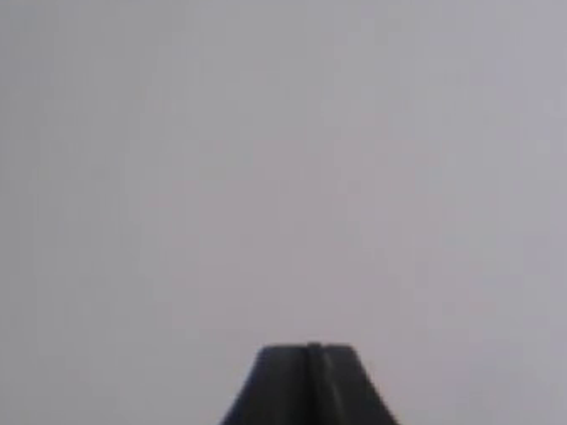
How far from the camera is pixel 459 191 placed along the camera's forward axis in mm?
680

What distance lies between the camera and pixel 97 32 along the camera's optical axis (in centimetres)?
63.2

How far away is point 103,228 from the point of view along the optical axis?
0.65m

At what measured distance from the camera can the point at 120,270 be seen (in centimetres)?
65.3

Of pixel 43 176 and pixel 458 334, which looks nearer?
pixel 43 176

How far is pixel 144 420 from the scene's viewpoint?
26.34 inches

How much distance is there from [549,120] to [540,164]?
3.7 centimetres

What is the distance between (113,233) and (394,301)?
0.23 meters

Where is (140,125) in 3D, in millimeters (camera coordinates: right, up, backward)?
(-110, 67, -643)

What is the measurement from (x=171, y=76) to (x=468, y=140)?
0.24 m

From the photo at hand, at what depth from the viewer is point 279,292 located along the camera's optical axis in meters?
0.67

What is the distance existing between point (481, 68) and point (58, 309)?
38.7 centimetres

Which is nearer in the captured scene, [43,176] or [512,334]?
[43,176]

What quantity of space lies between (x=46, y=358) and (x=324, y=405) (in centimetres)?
59.1

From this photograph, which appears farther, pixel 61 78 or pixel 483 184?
pixel 483 184

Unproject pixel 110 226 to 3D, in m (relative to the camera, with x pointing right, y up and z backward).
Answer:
(-0.134, -0.011, -0.648)

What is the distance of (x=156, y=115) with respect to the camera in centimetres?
64.4

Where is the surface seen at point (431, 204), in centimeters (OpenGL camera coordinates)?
(12.1, 0.6, -67.9)

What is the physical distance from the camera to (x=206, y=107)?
2.129ft

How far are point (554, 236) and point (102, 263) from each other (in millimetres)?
370

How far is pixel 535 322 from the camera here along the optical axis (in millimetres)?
698
